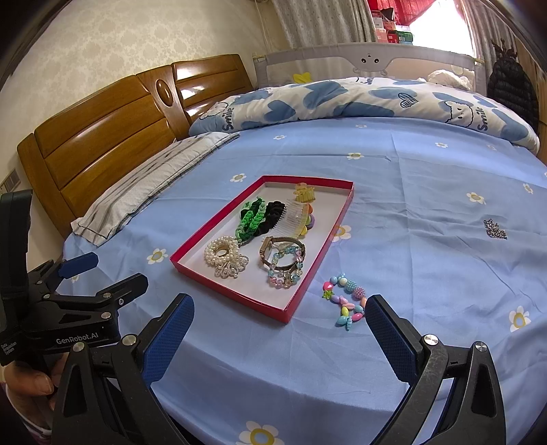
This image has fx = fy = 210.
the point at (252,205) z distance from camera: 35.3 cm.
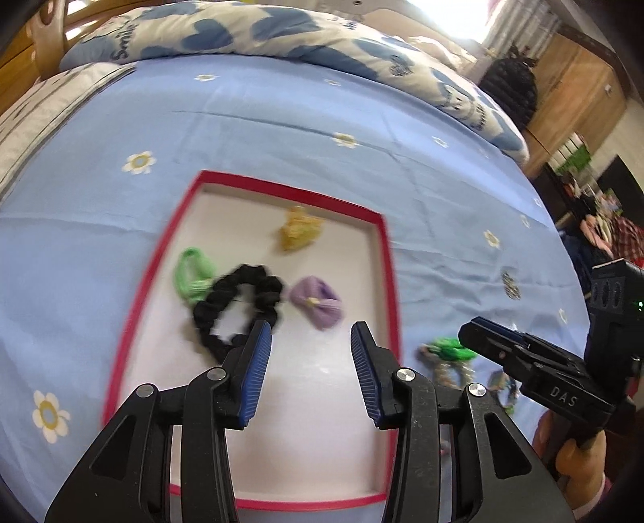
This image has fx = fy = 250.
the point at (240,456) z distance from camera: 13.5 cm.
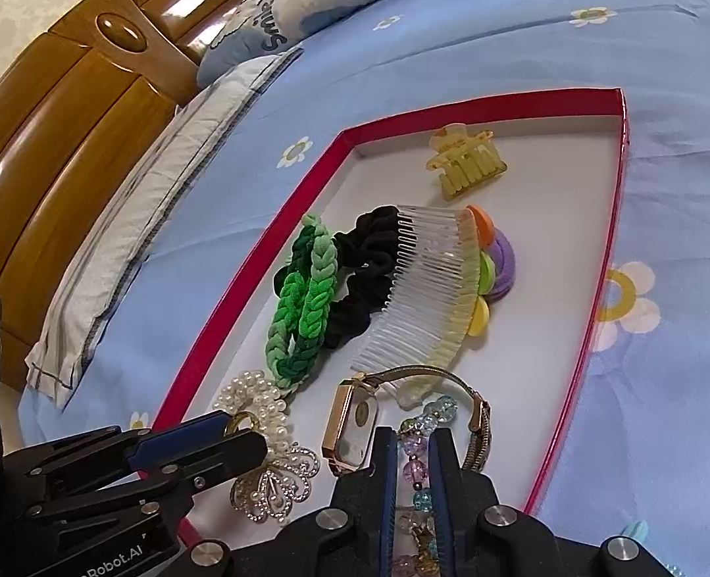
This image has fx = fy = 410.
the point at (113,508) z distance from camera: 11.0 cm.
